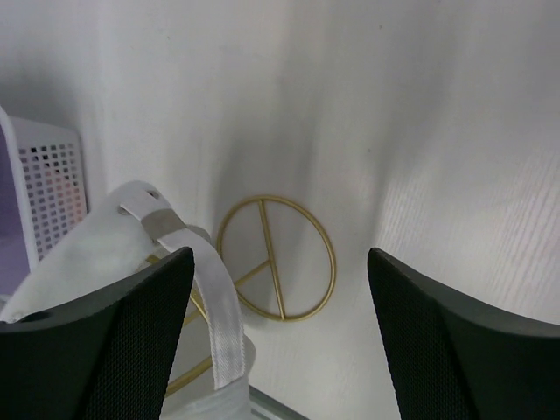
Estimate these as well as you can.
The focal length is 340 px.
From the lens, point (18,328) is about 0.061 metres away.
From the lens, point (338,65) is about 0.296 metres away.
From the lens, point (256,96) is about 0.339 metres away.
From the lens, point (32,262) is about 0.410 metres away.
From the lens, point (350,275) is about 0.338 metres away.
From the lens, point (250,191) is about 0.369 metres away.
